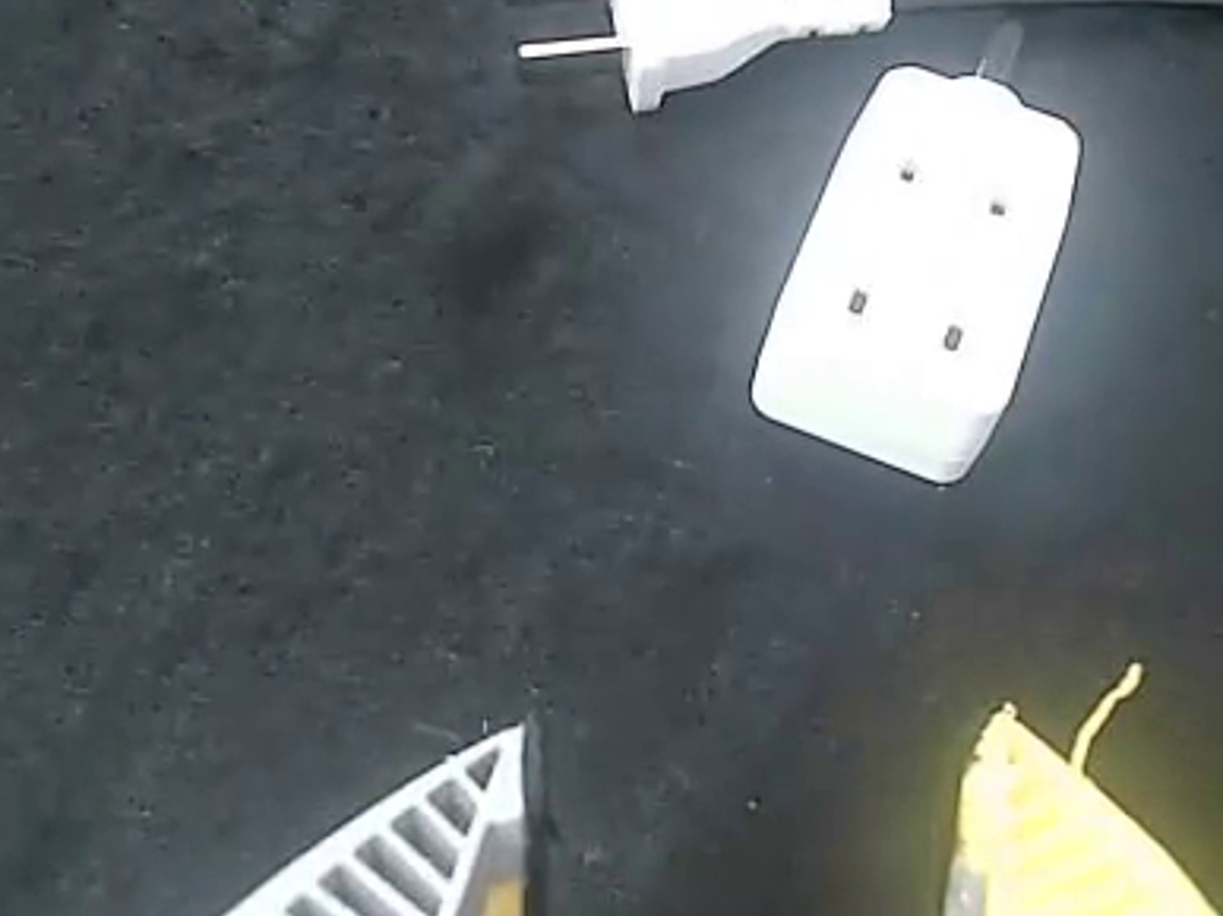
Q: Stitching this image onto the right end of a panorama, would the white outlet block at x=914, y=295 sit nearer the stitch line than the far edge?
A) no
B) yes
A: A
Q: If a zoomed-in crop is centered on the white outlet block at x=914, y=295 and I want it on the plug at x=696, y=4 instead, which way do I slide the crop, left or right?
A) right
B) left
A: B
Q: If a printer prints this photo starting from its top edge, which of the white outlet block at x=914, y=295 or the plug gets printed first?
A) the white outlet block
B) the plug
A: B
